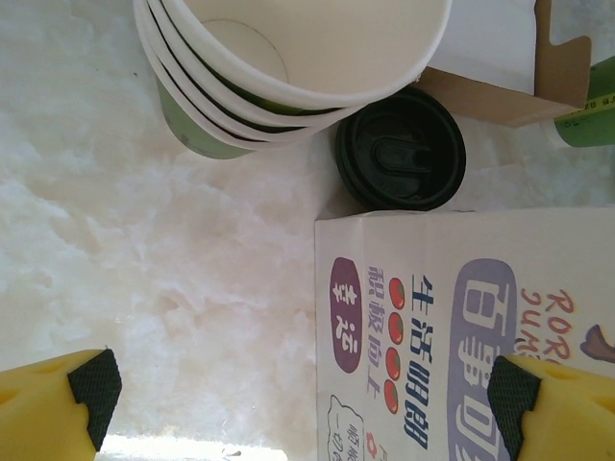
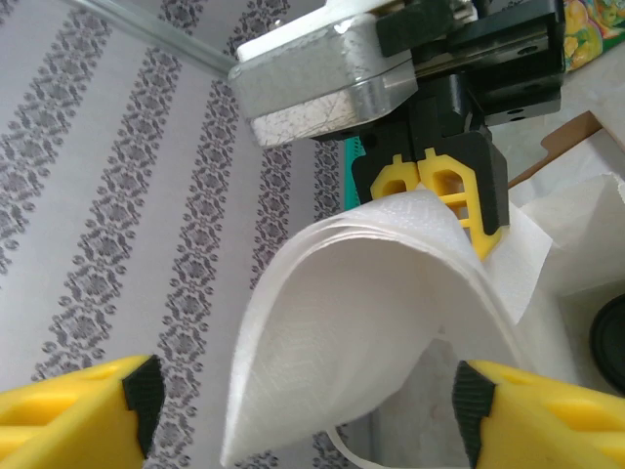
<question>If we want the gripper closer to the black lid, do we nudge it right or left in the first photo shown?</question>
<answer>right</answer>
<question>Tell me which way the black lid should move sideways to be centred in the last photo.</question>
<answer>left</answer>
